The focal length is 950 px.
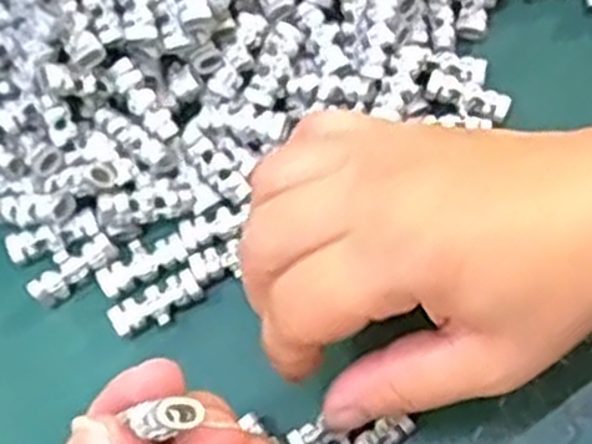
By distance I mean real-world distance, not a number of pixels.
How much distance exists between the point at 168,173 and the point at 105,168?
0.02m

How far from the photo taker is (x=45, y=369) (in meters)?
0.34

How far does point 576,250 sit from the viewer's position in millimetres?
244

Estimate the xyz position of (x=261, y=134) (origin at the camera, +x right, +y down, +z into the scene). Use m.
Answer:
(-0.010, -0.030, 0.341)

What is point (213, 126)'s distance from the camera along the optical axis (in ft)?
1.13

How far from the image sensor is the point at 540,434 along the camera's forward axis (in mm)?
300

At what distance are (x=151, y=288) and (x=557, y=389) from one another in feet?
0.46

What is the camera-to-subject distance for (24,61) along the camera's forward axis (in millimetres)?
347

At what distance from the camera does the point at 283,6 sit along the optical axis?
0.35 m

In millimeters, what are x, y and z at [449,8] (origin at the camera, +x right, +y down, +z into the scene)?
(57, -79, 351)

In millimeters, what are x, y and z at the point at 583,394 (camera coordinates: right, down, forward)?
(94, 57, 301)

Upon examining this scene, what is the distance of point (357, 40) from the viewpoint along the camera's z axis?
34.6 centimetres

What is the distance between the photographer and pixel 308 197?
0.27m

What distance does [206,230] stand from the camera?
0.34 meters
